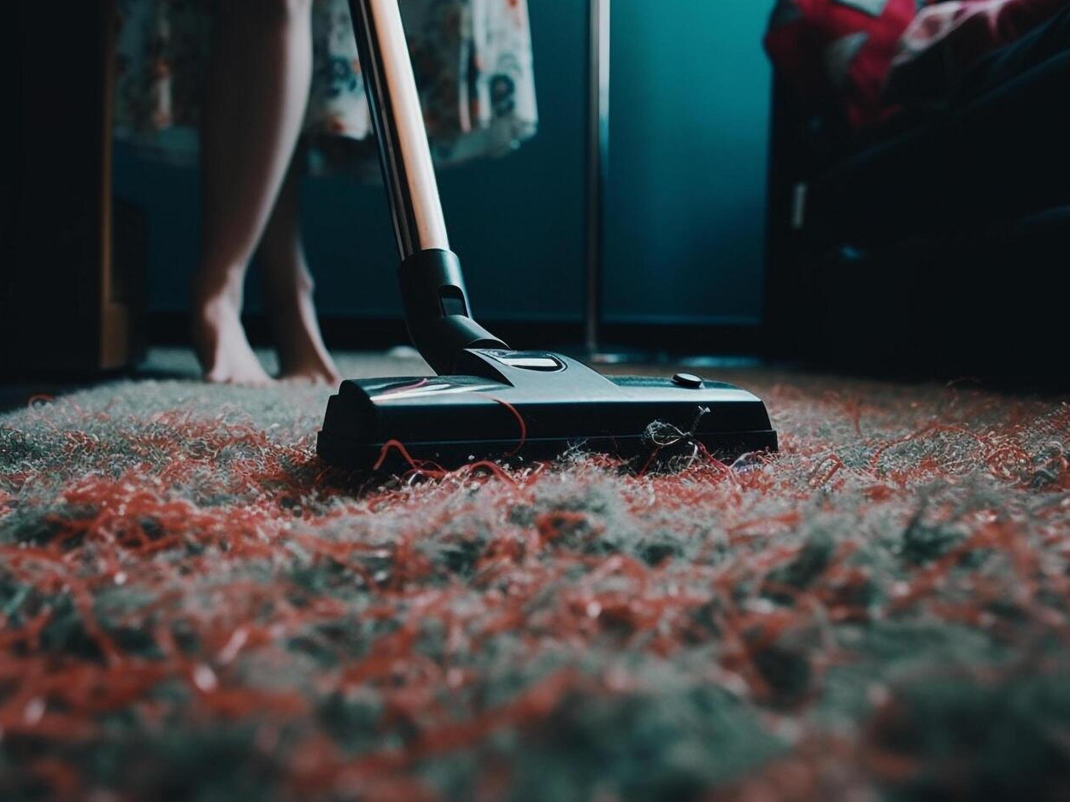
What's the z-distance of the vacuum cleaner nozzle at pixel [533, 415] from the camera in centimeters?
Its depth is about 65 centimetres.
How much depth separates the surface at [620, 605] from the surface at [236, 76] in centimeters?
About 69 centimetres.
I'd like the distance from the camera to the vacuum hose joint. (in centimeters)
78 centimetres from the camera.
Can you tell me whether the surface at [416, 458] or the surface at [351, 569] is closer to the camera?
The surface at [351, 569] is the nearer one.
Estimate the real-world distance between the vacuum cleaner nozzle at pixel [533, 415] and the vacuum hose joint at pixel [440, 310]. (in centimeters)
Roughly 16 centimetres in a straight line.
